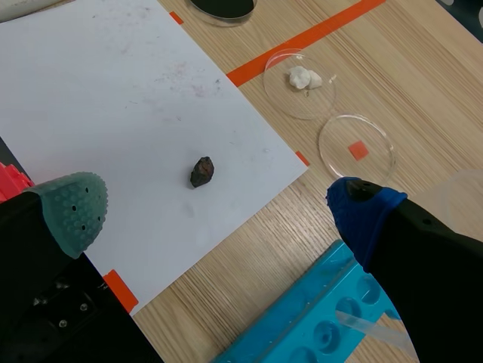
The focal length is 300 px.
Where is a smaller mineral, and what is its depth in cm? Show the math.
Location: (201, 174)
Opposite edges: (195, 187), (209, 159)
Span in pixels = √((209 − 195)² + (187 − 159)²) = 31 px
Physical span ≈ 2.8 cm
Depth = focal length × physical span ÷ span in pixels = 300 × 2.8 ÷ 31 = 27.1 cm
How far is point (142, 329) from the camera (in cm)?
23.0
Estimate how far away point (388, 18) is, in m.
0.427
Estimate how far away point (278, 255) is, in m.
0.274
